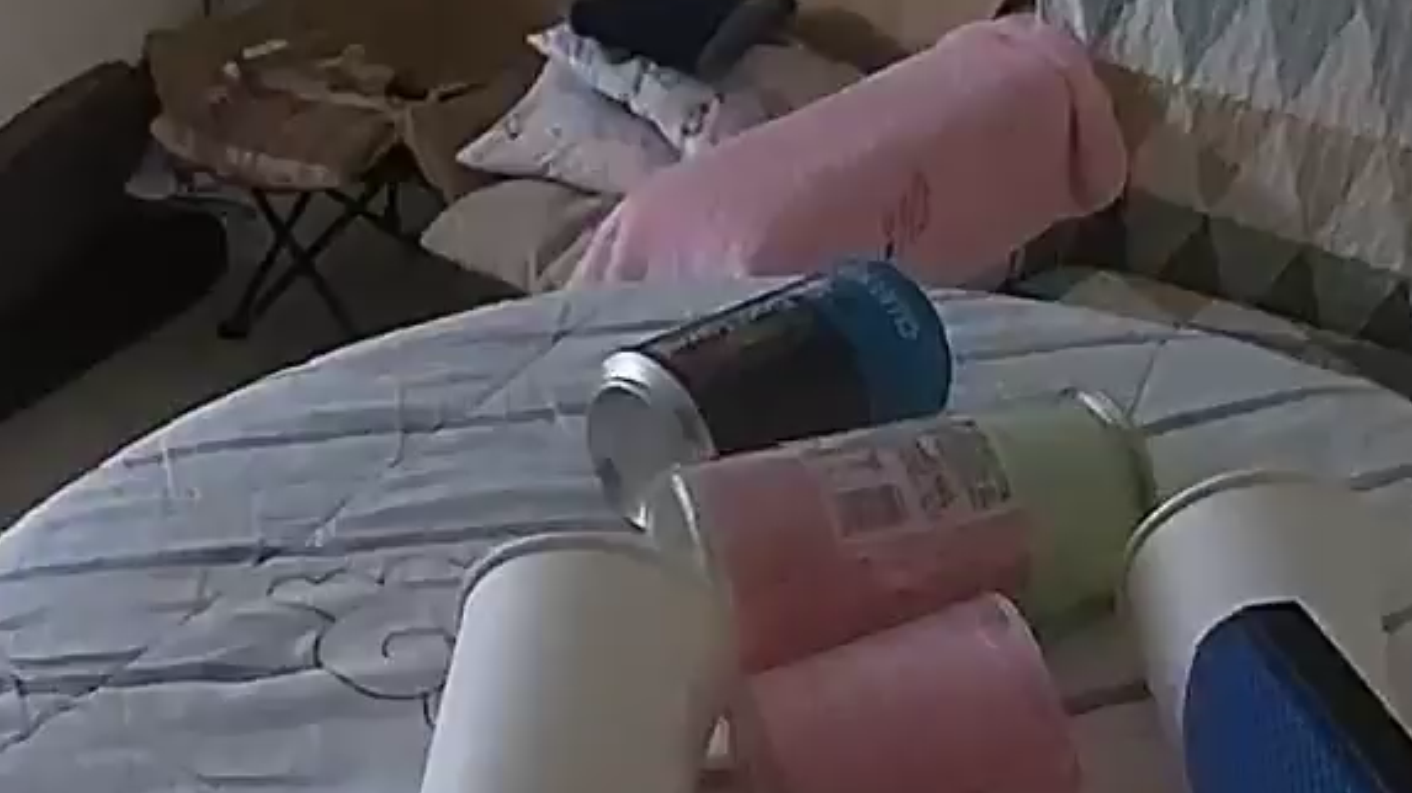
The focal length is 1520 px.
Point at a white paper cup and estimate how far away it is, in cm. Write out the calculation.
Pixel: (587, 673)
Endpoints: (436, 725), (693, 784)
Apparent span = sqrt((693 - 436)**2 + (784 - 725)**2) = 264 px
True span ~ 5.6 cm
Distance from the camera = focal length * true span / apparent span = 1520 * 5.6 / 264 = 32.2 cm
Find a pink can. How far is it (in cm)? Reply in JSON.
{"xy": [903, 764], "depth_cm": 29.3}
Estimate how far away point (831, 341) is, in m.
0.46
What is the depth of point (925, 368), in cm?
47.2
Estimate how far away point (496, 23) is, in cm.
203.0
